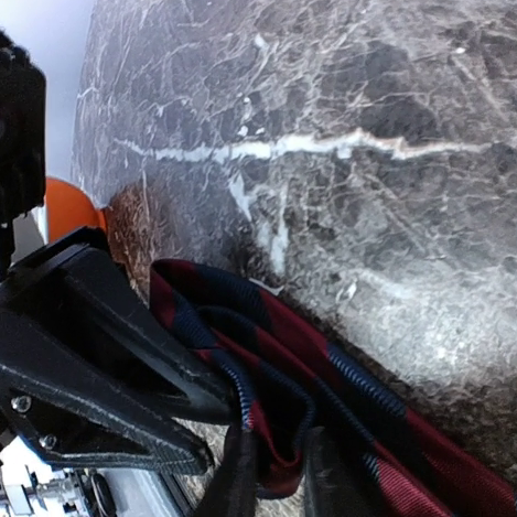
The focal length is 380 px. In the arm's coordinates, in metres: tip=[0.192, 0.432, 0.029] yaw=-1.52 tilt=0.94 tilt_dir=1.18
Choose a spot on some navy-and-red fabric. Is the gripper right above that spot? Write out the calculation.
Navy-and-red fabric: pixel (297, 384)
Where the gripper would land: (311, 430)
Offset right in the image ≈ -0.007 m
Offset up in the image ≈ 0.012 m
Image right, in the arm's axes = (cos(yaw), sin(yaw)) = (cos(-1.52), sin(-1.52)) = (0.051, -0.999)
Image up, in the arm's axes = (-sin(yaw), cos(yaw)) = (0.999, 0.051)
Move = offset right × image right + offset up × image up = -0.007 × (0.051, -0.999) + 0.012 × (0.999, 0.051) = (0.012, 0.008) m
New position = tip + move = (0.192, 0.432) + (0.012, 0.008) = (0.204, 0.440) m
Length of the move = √(0.012² + 0.008²) = 0.014 m
Lined up (within 0.02 m)? 0.014 < 0.02, so yes
